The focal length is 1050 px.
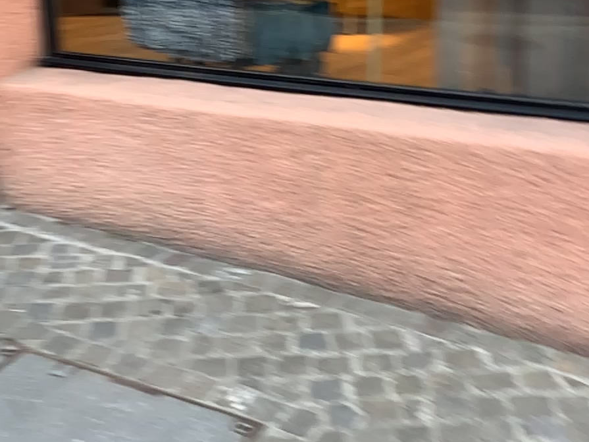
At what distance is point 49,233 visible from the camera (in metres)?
3.36

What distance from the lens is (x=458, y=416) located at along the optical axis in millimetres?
2435

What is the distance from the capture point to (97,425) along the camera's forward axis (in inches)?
94.5

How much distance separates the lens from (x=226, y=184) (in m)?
3.09

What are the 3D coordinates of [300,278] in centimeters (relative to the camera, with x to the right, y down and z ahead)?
(2, 16, 305)

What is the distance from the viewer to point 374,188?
2858 millimetres

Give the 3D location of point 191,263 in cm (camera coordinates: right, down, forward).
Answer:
(-31, 13, 316)

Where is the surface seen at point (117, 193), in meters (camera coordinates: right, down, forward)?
(-0.56, -0.09, 3.30)

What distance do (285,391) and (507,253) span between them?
687 millimetres

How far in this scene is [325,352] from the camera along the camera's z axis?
8.80ft

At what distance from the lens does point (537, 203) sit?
2642mm

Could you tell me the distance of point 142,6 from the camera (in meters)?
3.67

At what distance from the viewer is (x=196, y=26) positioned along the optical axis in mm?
3544
